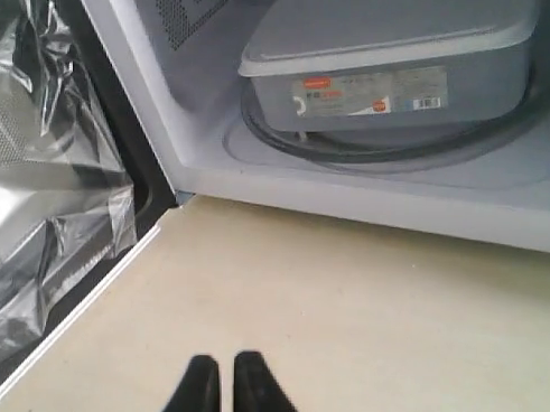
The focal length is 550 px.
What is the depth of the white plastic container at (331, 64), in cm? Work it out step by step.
Actual size ≈ 17.8 cm
Edges: (241, 66), (529, 66)
Apparent size = 529 − 241 = 288 px
Distance from the camera = focal length × actual size / apparent size = 550 × 17.8 / 288 = 34.0 cm
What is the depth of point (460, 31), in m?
0.32
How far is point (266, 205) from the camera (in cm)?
46.8
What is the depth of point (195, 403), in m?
0.09
